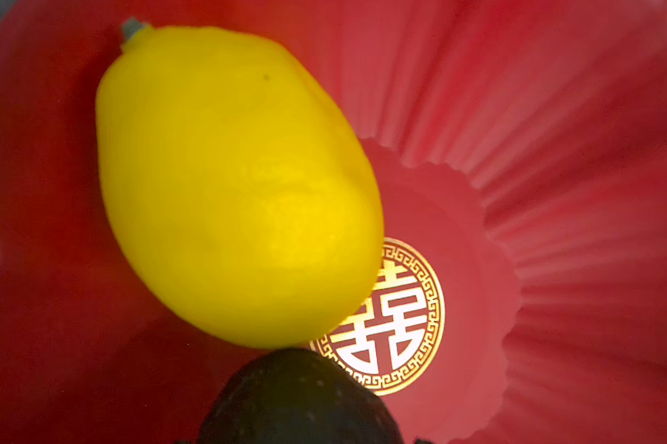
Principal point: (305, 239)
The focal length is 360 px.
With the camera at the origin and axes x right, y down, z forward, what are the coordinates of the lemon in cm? (-1.3, -1.0, 7.2)
